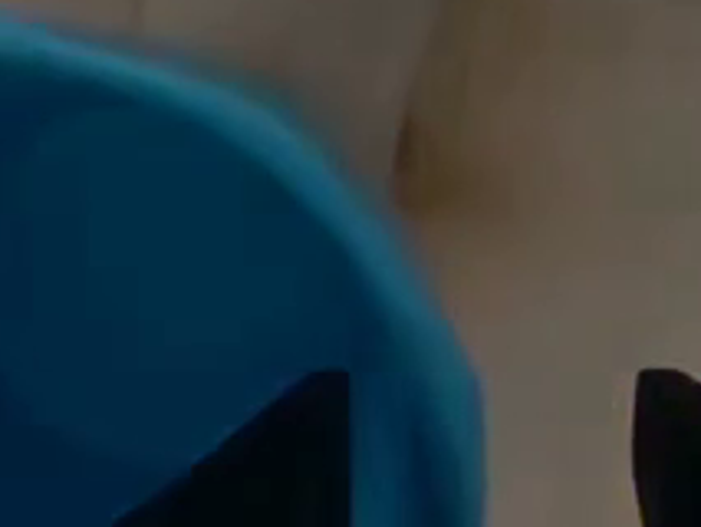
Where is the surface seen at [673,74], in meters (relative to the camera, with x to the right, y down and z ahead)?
(0.054, -0.032, 0.176)

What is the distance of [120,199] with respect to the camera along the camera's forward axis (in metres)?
0.149

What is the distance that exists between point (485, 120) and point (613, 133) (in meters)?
0.022

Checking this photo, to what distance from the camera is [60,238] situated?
5.91 inches

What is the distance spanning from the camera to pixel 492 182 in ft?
0.590

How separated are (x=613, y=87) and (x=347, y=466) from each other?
0.331ft

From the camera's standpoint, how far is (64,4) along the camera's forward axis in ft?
0.565

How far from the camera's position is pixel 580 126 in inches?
7.01

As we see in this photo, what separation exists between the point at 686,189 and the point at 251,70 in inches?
3.01

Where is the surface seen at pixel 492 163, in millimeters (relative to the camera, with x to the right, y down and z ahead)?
(24, -17, 179)

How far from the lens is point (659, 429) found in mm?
92

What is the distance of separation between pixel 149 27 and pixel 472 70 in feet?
0.174

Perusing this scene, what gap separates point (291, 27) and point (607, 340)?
0.077 metres

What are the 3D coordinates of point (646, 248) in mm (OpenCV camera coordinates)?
(52, -3, 183)

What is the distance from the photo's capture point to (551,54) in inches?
6.89

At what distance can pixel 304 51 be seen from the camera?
175 millimetres

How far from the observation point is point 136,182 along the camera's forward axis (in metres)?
0.148
